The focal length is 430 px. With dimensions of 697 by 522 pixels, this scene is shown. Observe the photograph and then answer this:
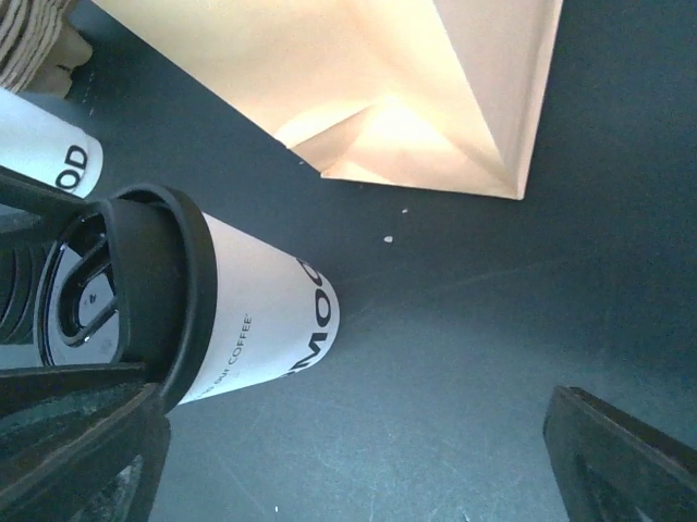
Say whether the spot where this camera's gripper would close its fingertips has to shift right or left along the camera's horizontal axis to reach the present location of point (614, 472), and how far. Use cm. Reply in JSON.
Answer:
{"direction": "right", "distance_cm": 4.2}

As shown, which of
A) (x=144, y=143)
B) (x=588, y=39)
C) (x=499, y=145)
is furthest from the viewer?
(x=144, y=143)

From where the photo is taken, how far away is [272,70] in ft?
0.484

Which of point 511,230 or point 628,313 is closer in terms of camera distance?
point 628,313

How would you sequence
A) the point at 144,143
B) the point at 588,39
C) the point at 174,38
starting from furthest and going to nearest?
1. the point at 144,143
2. the point at 588,39
3. the point at 174,38

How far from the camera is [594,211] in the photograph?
18.7 centimetres

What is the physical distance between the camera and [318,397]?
0.236 metres

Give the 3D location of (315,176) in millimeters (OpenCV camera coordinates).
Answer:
(-18, -52, 261)

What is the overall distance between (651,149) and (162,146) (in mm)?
320

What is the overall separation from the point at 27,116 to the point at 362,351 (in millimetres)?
307

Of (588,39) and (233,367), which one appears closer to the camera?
(233,367)

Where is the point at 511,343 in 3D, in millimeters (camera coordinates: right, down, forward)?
(76, 37, 194)

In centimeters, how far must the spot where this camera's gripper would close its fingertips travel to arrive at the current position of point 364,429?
13.6

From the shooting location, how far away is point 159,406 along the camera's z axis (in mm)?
93

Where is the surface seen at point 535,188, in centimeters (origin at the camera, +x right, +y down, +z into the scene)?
(9.0, -3.5, 20.0)

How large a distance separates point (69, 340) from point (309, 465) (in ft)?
0.474

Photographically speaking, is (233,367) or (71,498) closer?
(71,498)

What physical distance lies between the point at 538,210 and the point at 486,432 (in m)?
0.105

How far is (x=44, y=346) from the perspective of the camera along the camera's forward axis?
0.150 m

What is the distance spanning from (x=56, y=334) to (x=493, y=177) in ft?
0.612

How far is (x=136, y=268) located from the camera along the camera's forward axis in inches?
4.99

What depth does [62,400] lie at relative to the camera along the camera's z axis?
0.111 m

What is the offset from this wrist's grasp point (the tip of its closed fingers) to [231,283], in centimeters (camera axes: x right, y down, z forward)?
(-4.3, -2.6, 5.8)

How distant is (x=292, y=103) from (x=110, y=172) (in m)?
0.266

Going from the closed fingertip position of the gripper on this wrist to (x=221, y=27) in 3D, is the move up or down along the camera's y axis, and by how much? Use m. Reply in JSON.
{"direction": "up", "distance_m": 0.102}

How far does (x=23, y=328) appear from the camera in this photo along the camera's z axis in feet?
1.023

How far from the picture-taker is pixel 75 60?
15.87 inches
